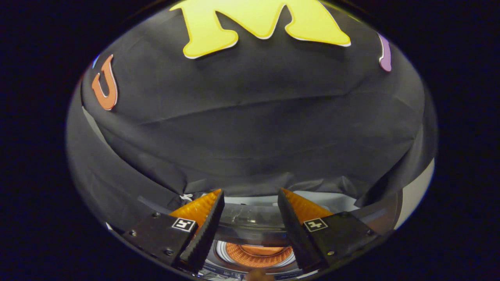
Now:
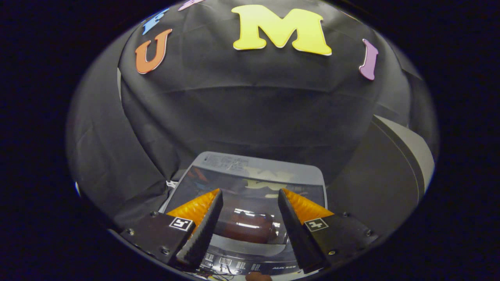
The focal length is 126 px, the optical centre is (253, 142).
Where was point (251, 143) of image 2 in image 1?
[253, 157]
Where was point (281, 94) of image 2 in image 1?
[279, 108]
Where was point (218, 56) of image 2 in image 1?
[174, 72]
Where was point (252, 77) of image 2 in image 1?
[233, 92]
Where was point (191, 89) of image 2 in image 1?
[164, 119]
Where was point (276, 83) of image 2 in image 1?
[270, 95]
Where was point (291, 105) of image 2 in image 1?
[295, 118]
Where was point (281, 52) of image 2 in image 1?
[269, 47]
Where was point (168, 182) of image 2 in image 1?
[182, 196]
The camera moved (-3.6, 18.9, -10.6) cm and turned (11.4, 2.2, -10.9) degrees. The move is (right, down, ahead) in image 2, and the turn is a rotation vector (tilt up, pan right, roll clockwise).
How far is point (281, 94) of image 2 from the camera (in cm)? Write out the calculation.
Match in image 1: (279, 108)
Lens distortion: too large to triangulate
Depth by eye ≈ 45.1 cm
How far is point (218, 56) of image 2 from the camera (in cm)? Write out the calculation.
Match in image 1: (174, 72)
Lens distortion: too large to triangulate
Depth by eye ≈ 35.2 cm
